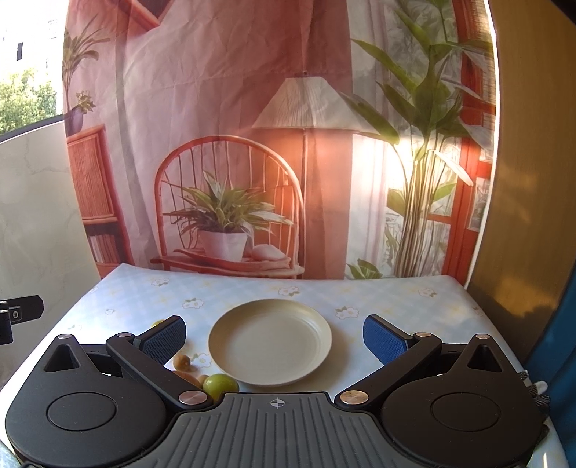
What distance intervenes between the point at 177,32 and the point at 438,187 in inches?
29.10

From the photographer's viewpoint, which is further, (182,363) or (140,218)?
(140,218)

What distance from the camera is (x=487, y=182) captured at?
1.846 feet

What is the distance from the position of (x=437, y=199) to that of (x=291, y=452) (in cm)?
69.0

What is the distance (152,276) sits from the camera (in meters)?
0.62

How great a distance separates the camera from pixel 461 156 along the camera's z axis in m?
0.56

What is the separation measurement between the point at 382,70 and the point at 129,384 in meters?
0.65

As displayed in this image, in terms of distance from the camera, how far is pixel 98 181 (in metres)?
0.67

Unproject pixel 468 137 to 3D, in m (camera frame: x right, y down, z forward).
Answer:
(0.438, -0.240, 0.532)

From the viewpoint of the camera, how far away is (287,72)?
527 mm

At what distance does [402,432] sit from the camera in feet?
0.14

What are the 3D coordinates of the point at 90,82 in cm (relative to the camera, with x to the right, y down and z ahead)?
(-55.3, -44.9, 54.4)

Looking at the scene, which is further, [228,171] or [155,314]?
[228,171]

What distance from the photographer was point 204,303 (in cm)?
52.6

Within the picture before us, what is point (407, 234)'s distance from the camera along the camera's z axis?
65.7 cm

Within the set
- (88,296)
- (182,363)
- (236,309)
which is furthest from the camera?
(88,296)

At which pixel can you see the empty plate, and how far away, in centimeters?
(269, 342), 42.3 centimeters

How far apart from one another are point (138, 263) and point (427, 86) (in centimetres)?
93.8
